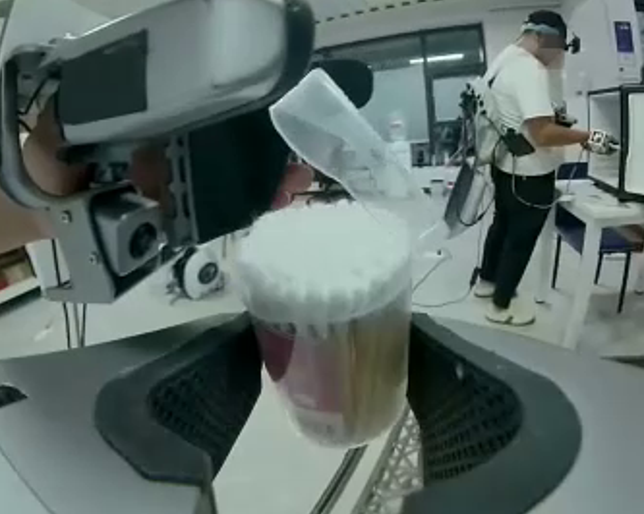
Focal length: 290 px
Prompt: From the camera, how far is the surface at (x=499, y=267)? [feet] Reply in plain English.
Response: I'd estimate 5.0 feet.

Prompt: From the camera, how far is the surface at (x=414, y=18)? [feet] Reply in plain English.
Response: I'd estimate 10.2 feet.

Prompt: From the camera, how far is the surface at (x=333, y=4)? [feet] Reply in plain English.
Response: I'd estimate 9.5 feet.

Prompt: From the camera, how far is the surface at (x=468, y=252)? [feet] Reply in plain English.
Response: I'd estimate 7.7 feet.

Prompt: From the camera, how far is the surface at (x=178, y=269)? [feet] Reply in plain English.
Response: I'd estimate 7.0 feet.

